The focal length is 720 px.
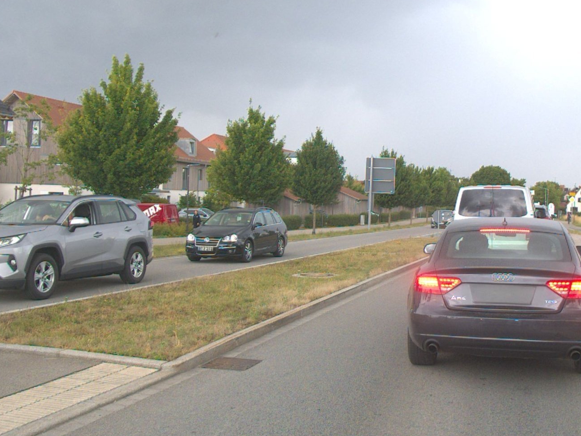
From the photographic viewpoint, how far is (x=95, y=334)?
8178 millimetres

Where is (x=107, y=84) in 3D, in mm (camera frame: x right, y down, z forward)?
(-6892, -4817, 27864)

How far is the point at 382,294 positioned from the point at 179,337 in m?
5.33

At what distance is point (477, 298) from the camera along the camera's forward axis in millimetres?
5916

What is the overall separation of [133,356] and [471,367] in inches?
127

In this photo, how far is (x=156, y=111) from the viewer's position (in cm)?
2714

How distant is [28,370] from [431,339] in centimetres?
364

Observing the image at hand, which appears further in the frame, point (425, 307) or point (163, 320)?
point (163, 320)

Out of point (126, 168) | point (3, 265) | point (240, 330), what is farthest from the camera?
point (126, 168)

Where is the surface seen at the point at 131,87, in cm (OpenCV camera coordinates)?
(-598, -467, 2770)

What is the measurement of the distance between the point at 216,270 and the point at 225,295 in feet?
19.1

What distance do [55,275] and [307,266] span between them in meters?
6.93

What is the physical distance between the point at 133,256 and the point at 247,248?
19.8 feet

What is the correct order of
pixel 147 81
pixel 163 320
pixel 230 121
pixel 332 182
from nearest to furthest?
pixel 163 320 < pixel 147 81 < pixel 230 121 < pixel 332 182

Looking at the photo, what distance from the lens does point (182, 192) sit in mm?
77018

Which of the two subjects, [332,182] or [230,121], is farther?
[332,182]

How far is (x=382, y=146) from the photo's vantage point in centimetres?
7292

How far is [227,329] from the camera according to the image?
851 cm

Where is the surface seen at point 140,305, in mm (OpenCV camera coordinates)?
(-2094, 1165, 10331)

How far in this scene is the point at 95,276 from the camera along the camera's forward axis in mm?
13607

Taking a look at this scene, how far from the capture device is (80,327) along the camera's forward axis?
878 cm

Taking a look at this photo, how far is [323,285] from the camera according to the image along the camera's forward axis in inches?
512

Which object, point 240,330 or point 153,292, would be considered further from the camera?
point 153,292
